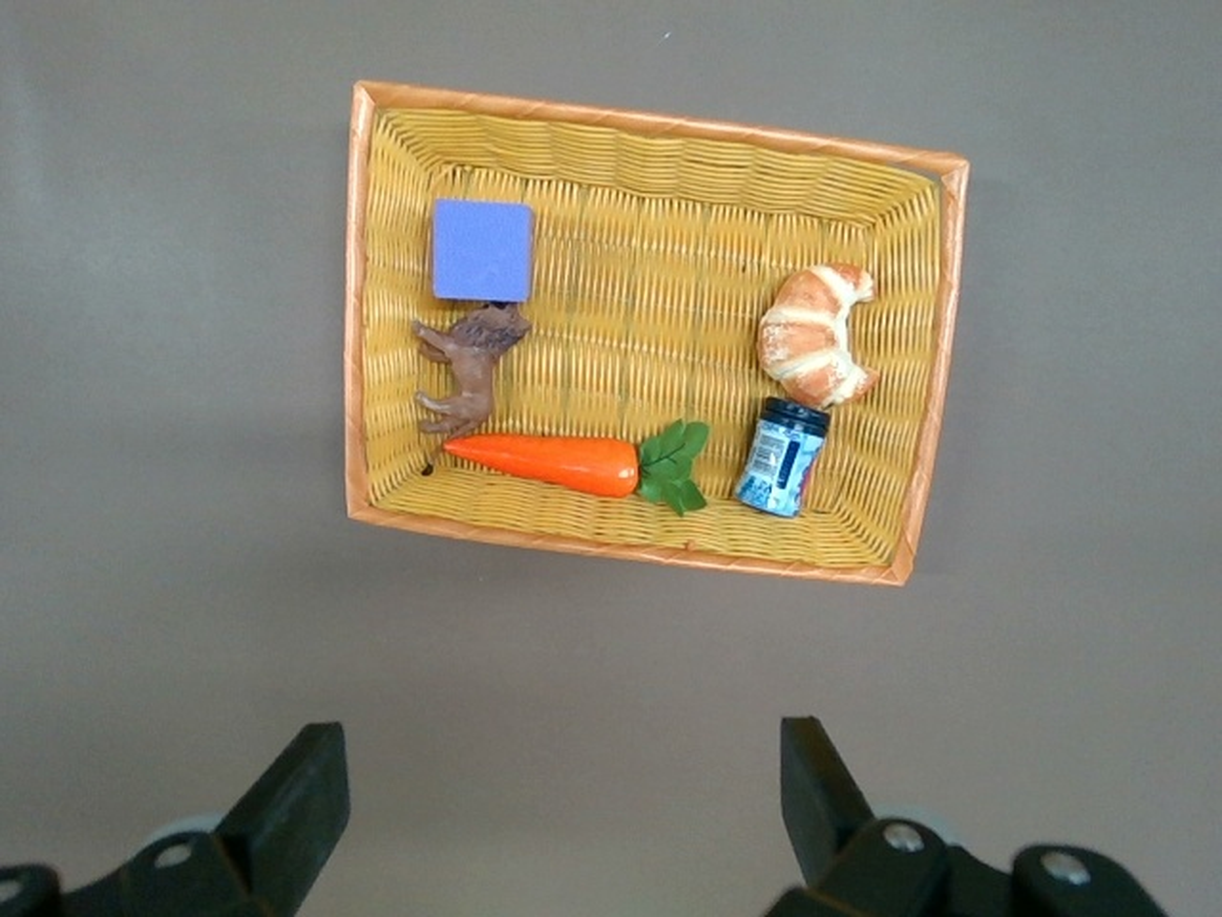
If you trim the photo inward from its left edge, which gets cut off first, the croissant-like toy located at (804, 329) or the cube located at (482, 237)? The cube
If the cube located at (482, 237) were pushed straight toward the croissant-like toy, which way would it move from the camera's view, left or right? Right
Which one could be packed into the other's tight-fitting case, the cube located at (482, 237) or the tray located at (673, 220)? The cube
